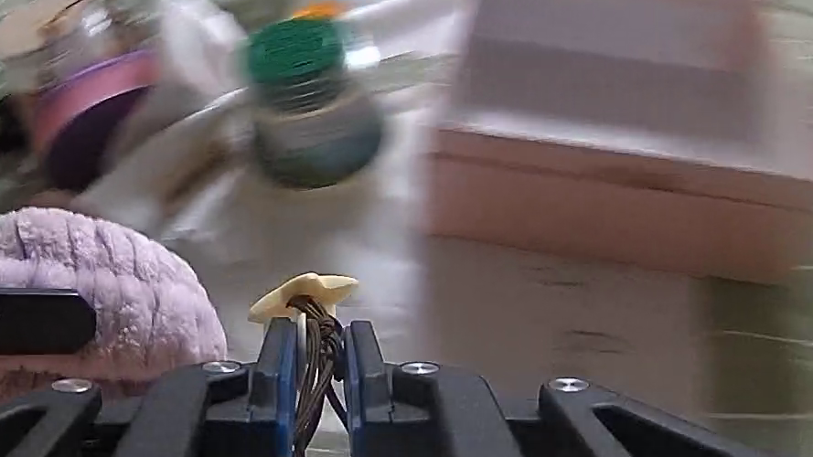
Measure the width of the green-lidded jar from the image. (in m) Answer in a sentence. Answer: Width-wise, the green-lidded jar comes in at 0.062 m.
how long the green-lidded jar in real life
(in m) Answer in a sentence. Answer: Measured end to end, the green-lidded jar is approximately 0.093 m.
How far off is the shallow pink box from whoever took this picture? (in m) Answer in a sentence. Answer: Judging by eye, the shallow pink box is 0.389 m from the camera.
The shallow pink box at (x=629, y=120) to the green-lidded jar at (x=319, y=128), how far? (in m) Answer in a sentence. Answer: Going straight from the shallow pink box at (x=629, y=120) to the green-lidded jar at (x=319, y=128) covers 0.196 m.
